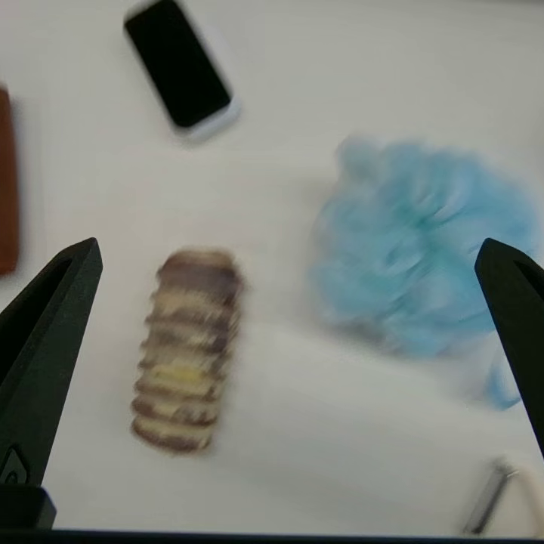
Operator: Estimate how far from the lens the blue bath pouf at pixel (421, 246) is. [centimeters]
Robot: The blue bath pouf at pixel (421, 246) appears at a camera distance of 29.3 cm.
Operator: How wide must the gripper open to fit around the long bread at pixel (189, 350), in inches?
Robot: The width of the long bread at pixel (189, 350) is 2.7 in.
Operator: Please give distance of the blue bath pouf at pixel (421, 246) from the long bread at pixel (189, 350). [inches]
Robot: Straight-line distance, the blue bath pouf at pixel (421, 246) to the long bread at pixel (189, 350): 7.0 in.
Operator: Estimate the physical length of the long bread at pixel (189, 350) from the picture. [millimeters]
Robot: The longest visible dimension of the long bread at pixel (189, 350) is 153 mm.
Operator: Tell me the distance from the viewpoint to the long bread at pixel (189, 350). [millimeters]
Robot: Along the camera's viewing axis, the long bread at pixel (189, 350) is 363 mm out.
